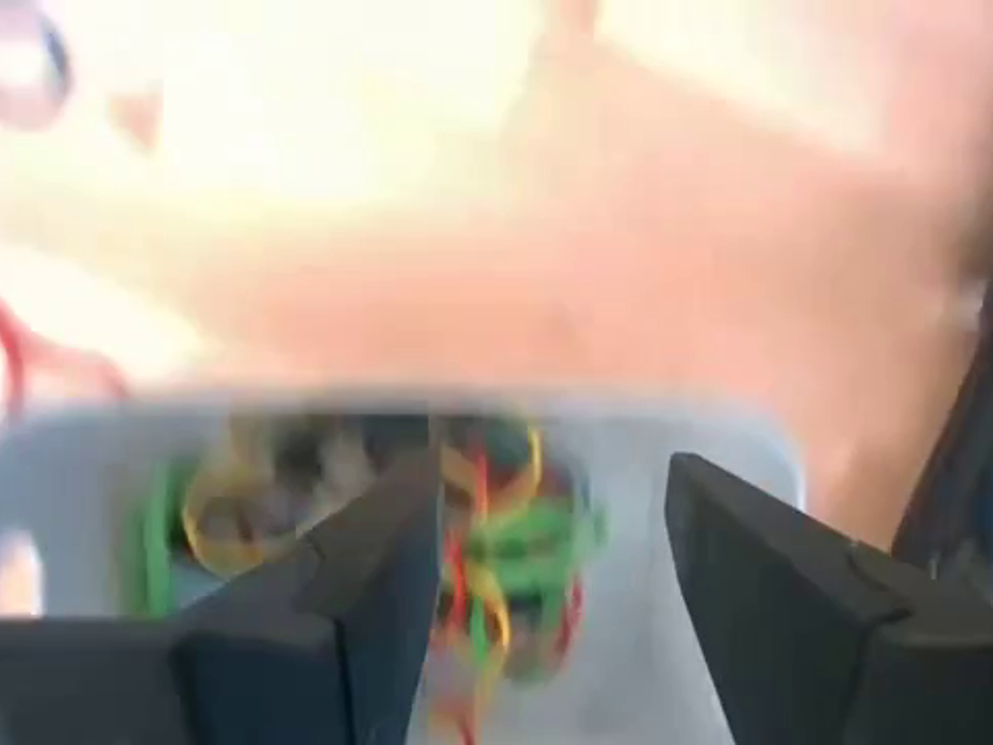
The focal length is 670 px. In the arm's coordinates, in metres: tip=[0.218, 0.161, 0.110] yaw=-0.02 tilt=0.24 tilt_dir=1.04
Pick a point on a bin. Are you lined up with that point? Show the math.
Bin: pixel (40, 497)
Going straight down, the gripper lands at: (481, 370)
Error right in the picture ≈ -0.116 m
Error up in the picture ≈ -0.022 m
Picture right, in the arm's axes = (cos(yaw), sin(yaw)) = (cos(-0.02), sin(-0.02)) = (1.000, -0.020)
Picture up, in the arm's axes = (-sin(yaw), cos(yaw)) = (0.020, 1.000)
Move = error right × picture right + error up × picture up = -0.116 × (1.000, -0.020) + (-0.022) × (0.020, 1.000) = (-0.116, -0.020) m
Goal = tip + move = (0.218, 0.161) + (-0.116, -0.020) = (0.102, 0.141) m
Length of the move = √((-0.116)² + (-0.020)²) = 0.118 m
Lined up (within 0.02 m)? 0.118 ≥ 0.02, so no
